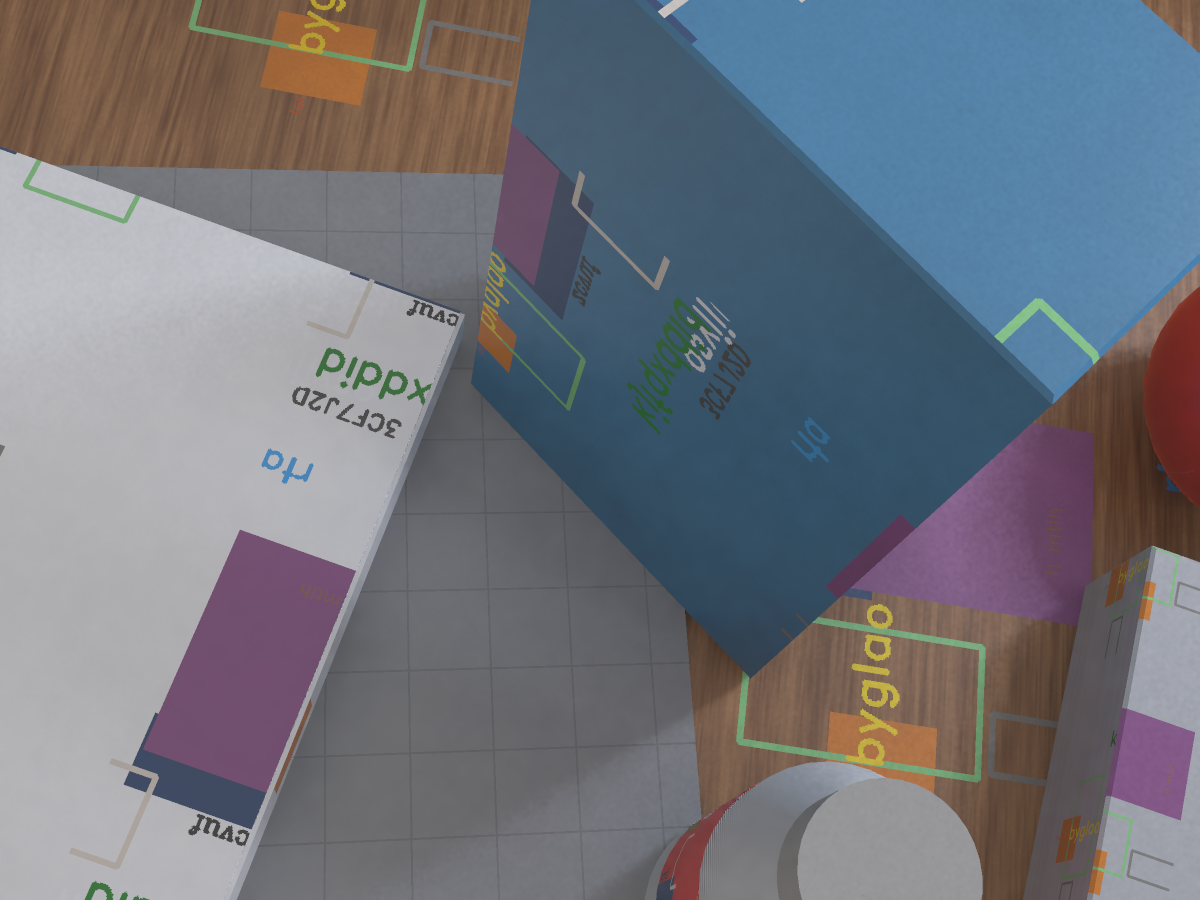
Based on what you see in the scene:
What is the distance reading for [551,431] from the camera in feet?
1.13

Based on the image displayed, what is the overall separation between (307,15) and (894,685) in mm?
226

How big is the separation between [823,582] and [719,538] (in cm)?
3.1

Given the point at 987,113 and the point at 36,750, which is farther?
the point at 36,750

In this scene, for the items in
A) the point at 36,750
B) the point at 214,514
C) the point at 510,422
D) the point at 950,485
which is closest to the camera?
the point at 950,485

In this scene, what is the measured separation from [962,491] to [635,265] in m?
0.15

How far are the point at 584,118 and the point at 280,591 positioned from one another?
0.14m

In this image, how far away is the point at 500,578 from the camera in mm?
350

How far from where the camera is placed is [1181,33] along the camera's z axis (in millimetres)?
437

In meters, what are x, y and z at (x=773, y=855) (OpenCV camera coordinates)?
(0.029, 0.067, 0.253)

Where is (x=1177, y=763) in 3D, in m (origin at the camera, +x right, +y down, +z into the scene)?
(0.122, 0.066, 0.322)

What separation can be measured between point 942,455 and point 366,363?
164mm

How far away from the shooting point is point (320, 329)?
0.35 meters

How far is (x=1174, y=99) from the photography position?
8.40 inches

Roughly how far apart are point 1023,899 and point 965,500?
95 millimetres

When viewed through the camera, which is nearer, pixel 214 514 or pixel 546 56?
pixel 546 56

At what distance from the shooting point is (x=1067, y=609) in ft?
1.21

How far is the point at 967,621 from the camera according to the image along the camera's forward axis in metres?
0.36

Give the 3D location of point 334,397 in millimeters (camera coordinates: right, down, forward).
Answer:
(-60, -12, 344)

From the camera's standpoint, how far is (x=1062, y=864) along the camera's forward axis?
328 millimetres

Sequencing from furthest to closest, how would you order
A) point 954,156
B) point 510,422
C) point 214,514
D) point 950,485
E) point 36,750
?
1. point 510,422
2. point 214,514
3. point 36,750
4. point 950,485
5. point 954,156

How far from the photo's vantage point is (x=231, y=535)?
33.0cm
